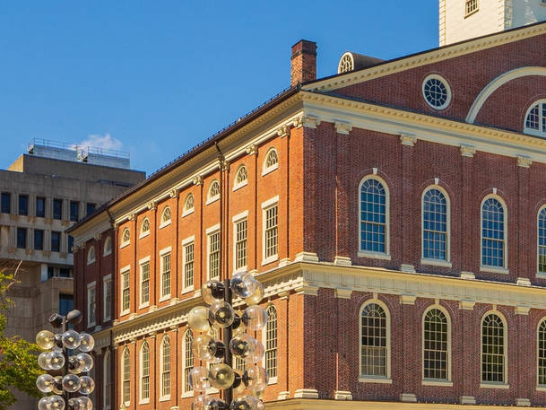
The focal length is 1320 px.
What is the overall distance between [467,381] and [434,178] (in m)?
7.73

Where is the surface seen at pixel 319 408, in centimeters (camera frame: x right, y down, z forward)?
(164, 704, 4595)

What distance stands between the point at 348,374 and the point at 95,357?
24.6m

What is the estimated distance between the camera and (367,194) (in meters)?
48.0

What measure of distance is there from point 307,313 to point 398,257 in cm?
442

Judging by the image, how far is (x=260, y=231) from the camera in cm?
5032

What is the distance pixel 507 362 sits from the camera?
49.8 meters

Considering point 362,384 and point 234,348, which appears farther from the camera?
point 362,384

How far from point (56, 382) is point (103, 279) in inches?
1660

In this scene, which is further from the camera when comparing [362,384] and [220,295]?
[362,384]

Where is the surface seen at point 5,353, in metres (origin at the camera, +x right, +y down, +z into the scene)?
(-10.80, 6.07, 55.93)

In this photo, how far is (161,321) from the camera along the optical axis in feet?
195

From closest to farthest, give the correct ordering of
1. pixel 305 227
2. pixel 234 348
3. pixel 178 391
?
1. pixel 234 348
2. pixel 305 227
3. pixel 178 391

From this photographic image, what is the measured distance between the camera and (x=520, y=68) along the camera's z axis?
51.6m

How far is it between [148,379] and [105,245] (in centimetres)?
1026

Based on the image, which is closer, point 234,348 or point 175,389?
point 234,348

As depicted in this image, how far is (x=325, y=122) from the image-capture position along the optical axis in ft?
154

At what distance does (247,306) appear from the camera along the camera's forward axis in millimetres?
21086

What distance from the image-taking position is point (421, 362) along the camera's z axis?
4827 cm

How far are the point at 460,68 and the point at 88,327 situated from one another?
2963cm

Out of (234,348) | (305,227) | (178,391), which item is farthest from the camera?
(178,391)

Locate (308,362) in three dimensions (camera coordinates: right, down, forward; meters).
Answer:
(1.27, 5.45, 46.13)

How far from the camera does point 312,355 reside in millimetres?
46177
